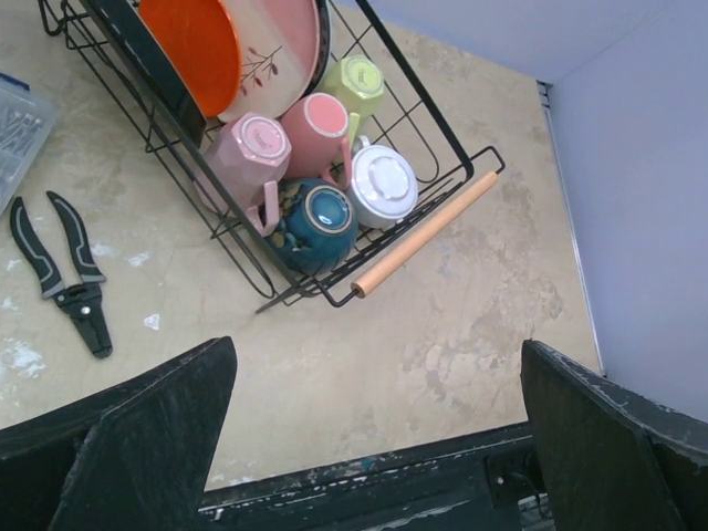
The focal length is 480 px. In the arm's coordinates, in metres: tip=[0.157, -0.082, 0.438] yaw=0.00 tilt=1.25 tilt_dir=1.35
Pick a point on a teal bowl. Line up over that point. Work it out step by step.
Teal bowl: at (313, 237)
Spot straight below the gripper: (162, 409)
Error right in the image ≈ 0.117 m
Error up in the image ≈ 0.190 m
Image right, in the arm's axes = (cos(yaw), sin(yaw)) = (cos(0.00), sin(0.00)) = (1.000, 0.000)
Image up, in the arm's axes = (-sin(yaw), cos(yaw)) = (0.000, 1.000)
Move = error right * image right + error up * image up = 0.117 * (1.000, 0.000) + 0.190 * (0.000, 1.000) = (0.117, 0.190) m
Target = tip + move = (0.157, -0.082) + (0.117, 0.190) = (0.274, 0.108) m
Distance to move = sqrt(0.117^2 + 0.190^2) = 0.223 m
Lined up before moving (within 0.02 m)? 0.223 >= 0.02, so no
